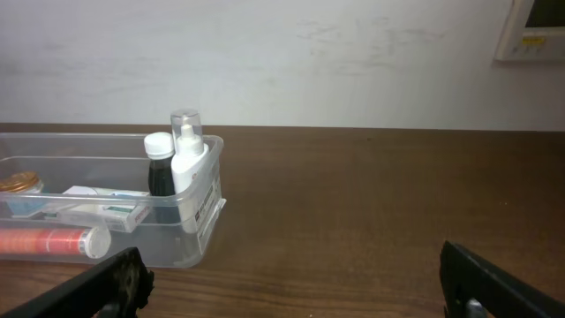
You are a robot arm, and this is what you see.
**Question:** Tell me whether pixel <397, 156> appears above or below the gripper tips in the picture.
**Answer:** above

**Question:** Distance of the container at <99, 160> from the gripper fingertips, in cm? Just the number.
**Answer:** 38.4

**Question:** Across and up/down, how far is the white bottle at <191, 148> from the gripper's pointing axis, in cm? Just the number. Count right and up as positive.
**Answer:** (-9.9, -5.0)

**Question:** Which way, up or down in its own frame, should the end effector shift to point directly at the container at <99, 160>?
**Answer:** down

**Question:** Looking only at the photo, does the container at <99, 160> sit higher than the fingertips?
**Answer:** yes

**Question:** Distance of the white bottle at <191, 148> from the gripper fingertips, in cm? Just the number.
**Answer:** 24.5

